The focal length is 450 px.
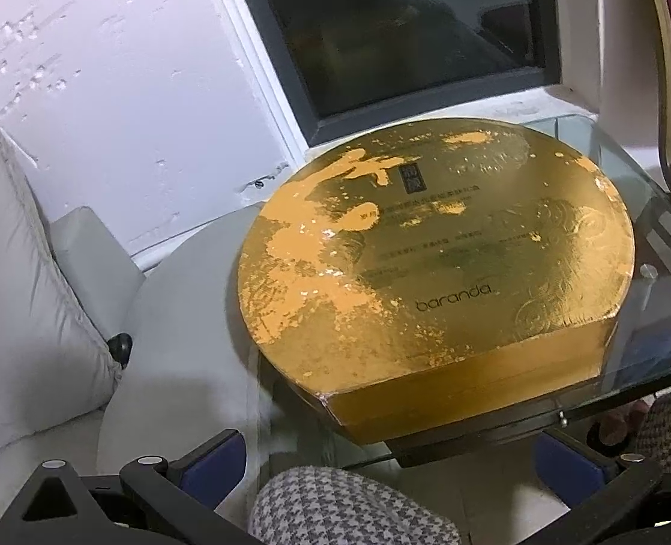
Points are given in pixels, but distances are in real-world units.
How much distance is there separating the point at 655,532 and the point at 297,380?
292 mm

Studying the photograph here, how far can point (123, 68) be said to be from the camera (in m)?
0.56

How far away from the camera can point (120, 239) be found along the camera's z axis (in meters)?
0.75

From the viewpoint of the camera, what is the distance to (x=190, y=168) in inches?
26.90

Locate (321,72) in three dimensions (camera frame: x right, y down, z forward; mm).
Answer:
(-33, -346, 721)

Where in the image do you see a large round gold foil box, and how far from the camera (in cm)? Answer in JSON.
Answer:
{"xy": [437, 277], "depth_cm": 34.0}

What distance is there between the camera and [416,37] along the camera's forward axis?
0.68m

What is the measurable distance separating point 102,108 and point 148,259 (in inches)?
11.45

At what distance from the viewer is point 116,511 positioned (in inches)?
3.27

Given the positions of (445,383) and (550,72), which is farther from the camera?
(550,72)

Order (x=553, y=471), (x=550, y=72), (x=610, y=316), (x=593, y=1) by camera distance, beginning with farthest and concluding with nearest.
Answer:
1. (x=550, y=72)
2. (x=593, y=1)
3. (x=610, y=316)
4. (x=553, y=471)

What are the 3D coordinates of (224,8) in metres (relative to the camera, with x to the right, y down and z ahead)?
(-0.162, -0.365, 0.526)

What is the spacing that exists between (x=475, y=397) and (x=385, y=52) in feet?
1.99

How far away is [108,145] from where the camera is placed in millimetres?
640

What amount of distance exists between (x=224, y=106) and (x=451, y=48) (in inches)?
15.49

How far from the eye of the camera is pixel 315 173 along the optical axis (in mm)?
484

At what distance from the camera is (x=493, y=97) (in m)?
0.73

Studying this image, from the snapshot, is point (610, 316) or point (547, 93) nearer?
point (610, 316)
